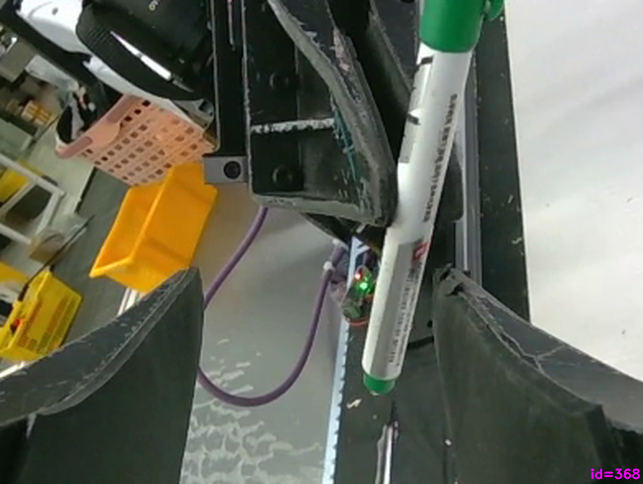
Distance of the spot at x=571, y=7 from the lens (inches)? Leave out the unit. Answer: 21.5
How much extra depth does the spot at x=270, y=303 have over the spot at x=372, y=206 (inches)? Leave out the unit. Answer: 20.0
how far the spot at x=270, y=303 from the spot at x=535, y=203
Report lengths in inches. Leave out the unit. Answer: 11.4
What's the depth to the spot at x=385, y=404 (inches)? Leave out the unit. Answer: 18.7
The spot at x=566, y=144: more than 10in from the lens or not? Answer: Yep.
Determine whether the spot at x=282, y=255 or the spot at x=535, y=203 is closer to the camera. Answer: spot at x=535, y=203
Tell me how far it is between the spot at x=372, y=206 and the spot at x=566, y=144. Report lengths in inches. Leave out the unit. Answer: 14.9
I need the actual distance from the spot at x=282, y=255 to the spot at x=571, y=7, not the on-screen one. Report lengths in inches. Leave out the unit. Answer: 14.4
